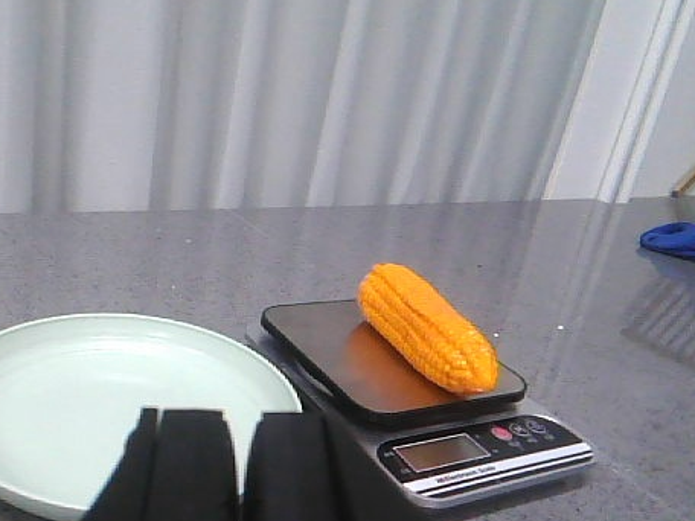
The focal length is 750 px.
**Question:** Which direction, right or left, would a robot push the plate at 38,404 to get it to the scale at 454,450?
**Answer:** right

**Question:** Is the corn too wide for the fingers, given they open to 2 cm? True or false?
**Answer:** true

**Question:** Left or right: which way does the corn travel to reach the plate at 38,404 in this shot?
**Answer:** left

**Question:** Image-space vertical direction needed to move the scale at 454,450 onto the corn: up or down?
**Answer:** up

